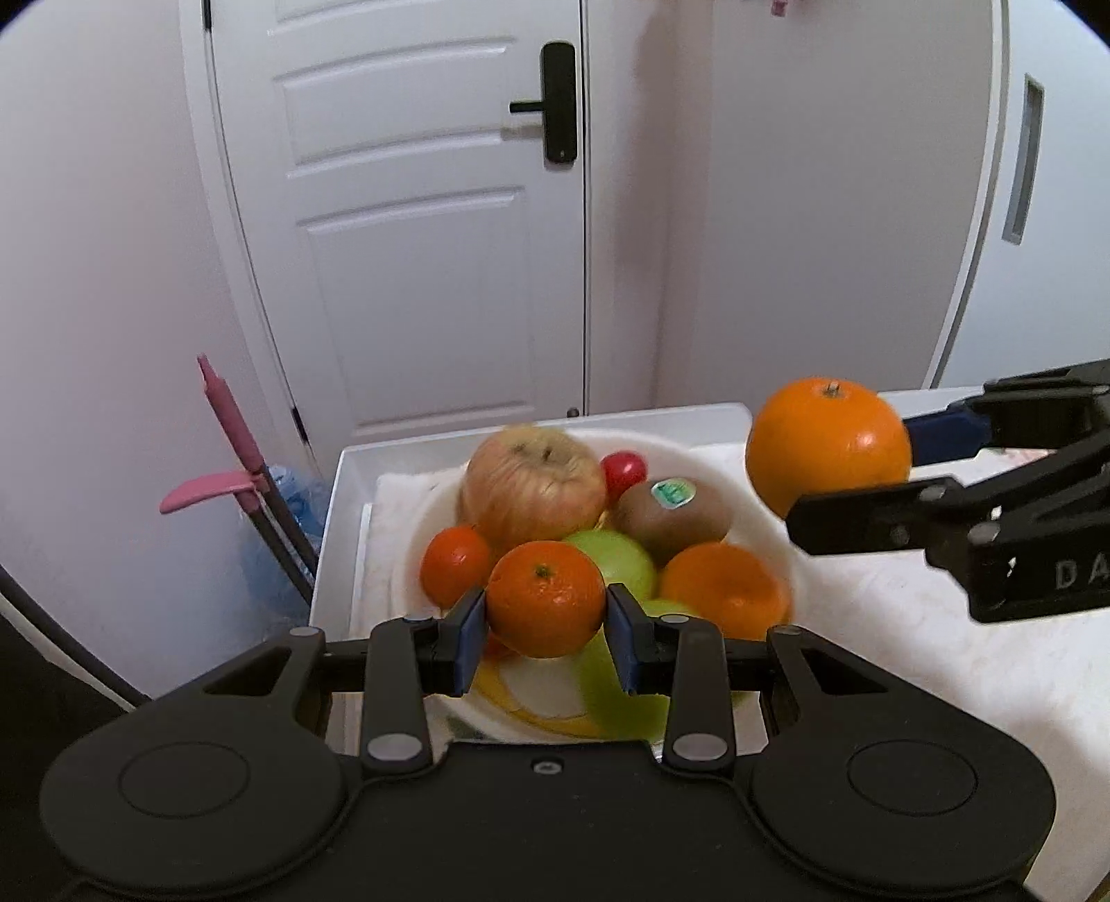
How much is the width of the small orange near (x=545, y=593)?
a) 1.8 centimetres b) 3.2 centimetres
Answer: b
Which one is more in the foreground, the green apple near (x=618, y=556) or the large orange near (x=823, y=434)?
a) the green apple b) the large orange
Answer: b
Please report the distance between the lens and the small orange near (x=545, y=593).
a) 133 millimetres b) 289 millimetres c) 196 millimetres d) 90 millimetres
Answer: a
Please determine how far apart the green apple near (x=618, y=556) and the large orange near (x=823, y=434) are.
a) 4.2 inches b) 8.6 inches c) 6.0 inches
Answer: a
